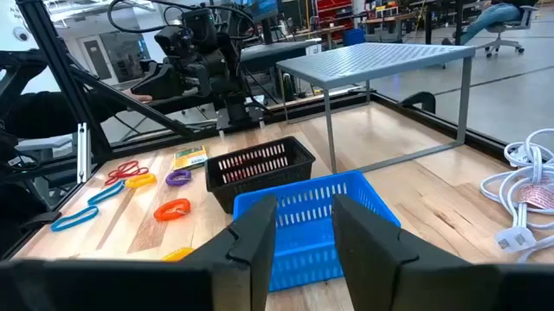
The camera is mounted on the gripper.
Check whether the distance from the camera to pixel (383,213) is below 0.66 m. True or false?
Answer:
True.
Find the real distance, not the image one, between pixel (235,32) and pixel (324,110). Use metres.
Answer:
0.307
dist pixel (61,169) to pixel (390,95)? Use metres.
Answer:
0.873
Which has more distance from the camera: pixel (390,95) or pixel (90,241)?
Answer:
pixel (390,95)
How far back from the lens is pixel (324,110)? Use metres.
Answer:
0.765
